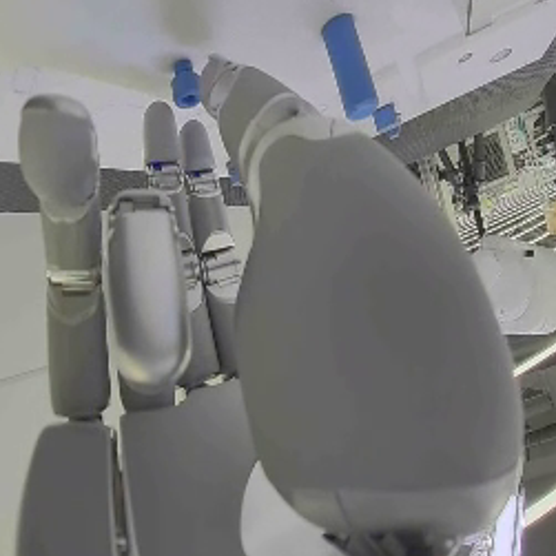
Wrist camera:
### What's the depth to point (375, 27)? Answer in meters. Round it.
That's 0.13 metres.

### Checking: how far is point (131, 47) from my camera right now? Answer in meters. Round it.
Depth: 0.10 metres.

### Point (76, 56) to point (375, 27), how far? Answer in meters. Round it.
Close to 0.15 metres.

